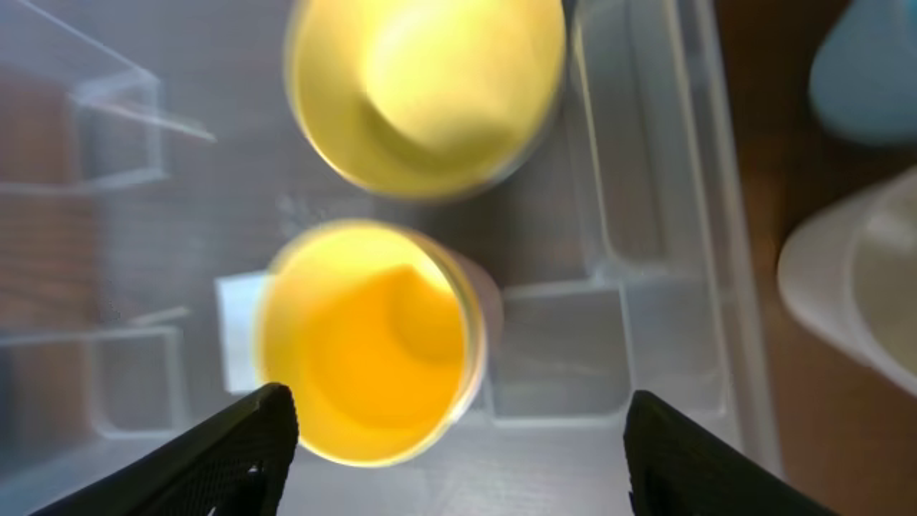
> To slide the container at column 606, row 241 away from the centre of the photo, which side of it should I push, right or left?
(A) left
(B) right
A
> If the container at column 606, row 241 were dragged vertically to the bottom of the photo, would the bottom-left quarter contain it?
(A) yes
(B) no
B
